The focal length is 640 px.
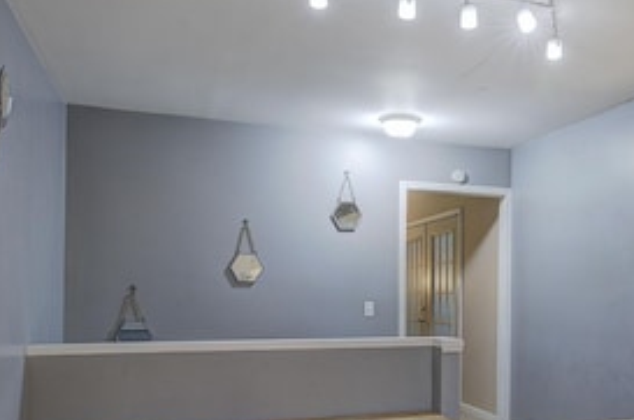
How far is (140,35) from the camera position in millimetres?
3459

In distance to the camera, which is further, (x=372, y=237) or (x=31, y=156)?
(x=372, y=237)

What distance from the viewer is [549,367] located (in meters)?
4.52

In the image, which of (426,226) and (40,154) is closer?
(40,154)

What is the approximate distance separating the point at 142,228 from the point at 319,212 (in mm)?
1273

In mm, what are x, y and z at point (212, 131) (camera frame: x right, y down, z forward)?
(-718, -541, 5010)

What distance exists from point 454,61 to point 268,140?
1.96 meters

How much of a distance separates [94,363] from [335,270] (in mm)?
2130

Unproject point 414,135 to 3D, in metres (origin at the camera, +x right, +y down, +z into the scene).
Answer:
(0.81, -0.57, 5.20)

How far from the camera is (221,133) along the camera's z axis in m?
5.02

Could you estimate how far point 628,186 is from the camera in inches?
152

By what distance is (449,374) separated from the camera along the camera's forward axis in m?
3.66

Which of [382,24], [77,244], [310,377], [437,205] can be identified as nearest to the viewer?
[382,24]

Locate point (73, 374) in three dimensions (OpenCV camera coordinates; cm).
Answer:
(-119, 84, 336)

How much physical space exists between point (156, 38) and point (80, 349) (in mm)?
1588

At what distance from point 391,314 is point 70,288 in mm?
2322

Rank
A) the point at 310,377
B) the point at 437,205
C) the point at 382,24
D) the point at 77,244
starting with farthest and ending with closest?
1. the point at 437,205
2. the point at 77,244
3. the point at 310,377
4. the point at 382,24

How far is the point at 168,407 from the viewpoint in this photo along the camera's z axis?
11.4 feet

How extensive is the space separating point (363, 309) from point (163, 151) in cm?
188

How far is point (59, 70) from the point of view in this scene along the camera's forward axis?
4.09 metres

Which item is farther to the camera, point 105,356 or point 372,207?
point 372,207

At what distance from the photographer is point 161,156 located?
16.1 ft

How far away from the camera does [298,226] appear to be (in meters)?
5.04
